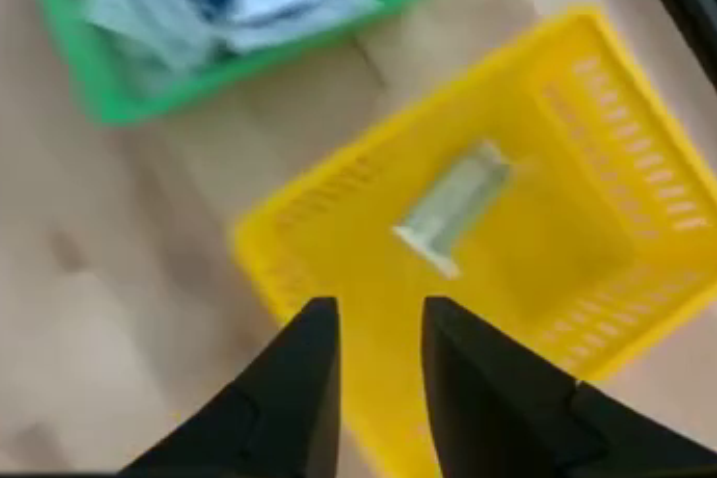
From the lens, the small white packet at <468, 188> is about 283 mm away.
